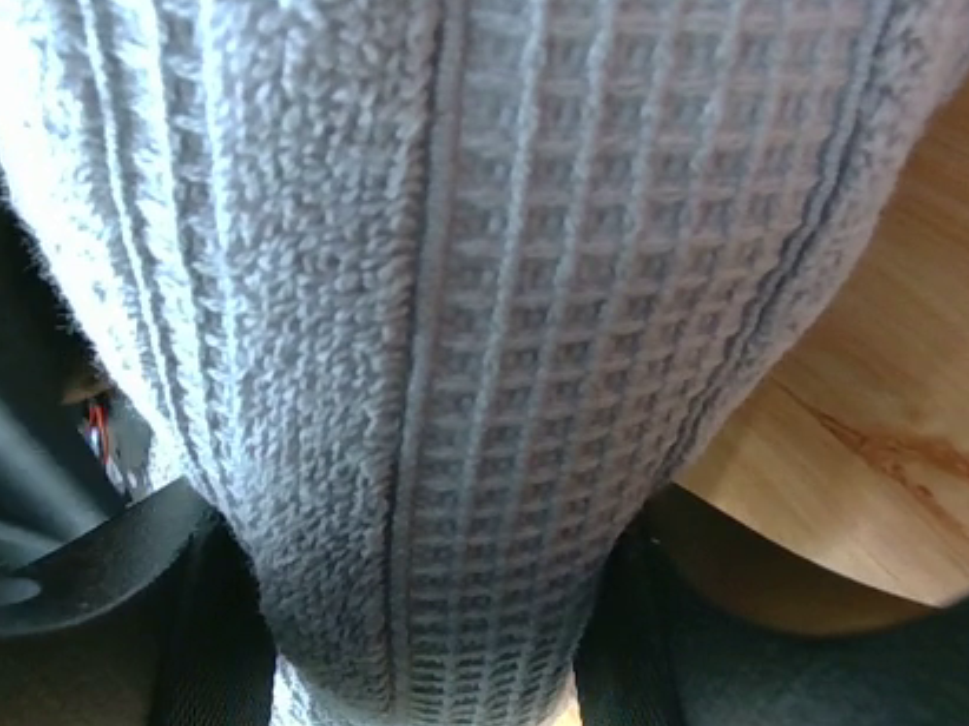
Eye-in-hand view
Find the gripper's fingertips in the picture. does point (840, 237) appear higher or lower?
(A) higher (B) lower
(A)
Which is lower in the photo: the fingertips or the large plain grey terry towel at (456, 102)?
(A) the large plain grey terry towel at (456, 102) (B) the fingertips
(B)
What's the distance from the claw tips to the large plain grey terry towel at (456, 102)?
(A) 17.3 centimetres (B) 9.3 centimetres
(B)
